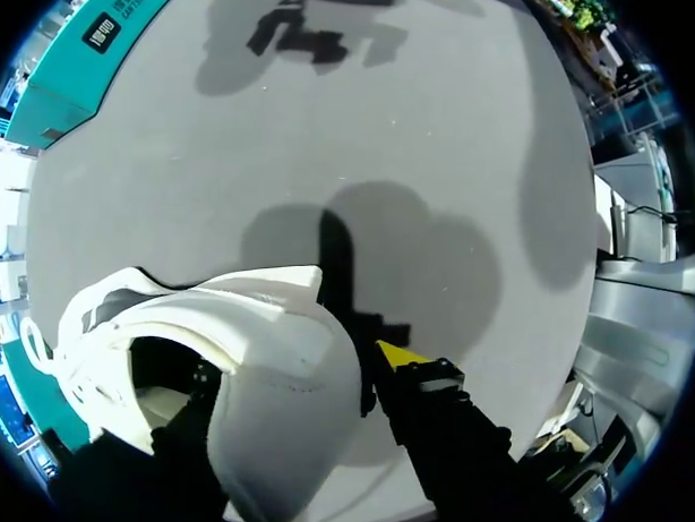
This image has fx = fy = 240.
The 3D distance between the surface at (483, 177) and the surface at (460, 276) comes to 0.075 m.
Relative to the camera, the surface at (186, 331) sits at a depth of 0.069 m.
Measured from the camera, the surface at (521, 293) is 0.153 m away.
